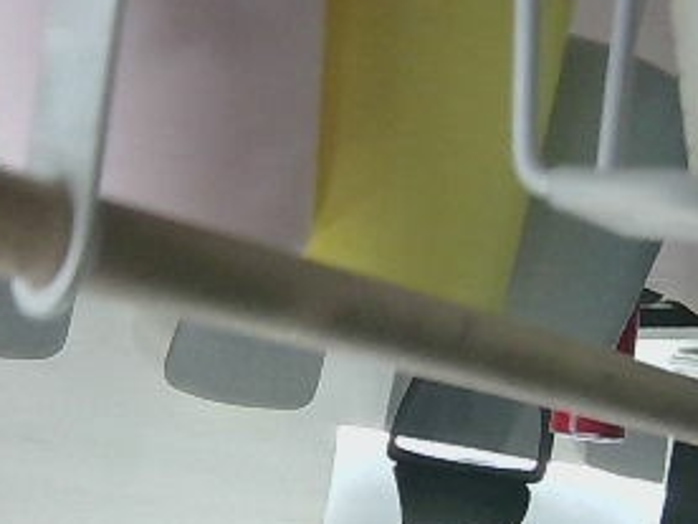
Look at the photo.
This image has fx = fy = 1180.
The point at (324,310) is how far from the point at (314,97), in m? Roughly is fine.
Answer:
Looks like 0.08m.
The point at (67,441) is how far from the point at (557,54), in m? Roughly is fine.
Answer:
Looks like 2.59m.
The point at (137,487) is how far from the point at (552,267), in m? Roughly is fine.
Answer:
Looks like 2.65m.
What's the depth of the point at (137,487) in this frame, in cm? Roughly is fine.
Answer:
The point at (137,487) sits about 284cm away.
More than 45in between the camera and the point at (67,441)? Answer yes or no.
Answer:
Yes.
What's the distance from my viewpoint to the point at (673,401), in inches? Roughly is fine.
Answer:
About 9in.
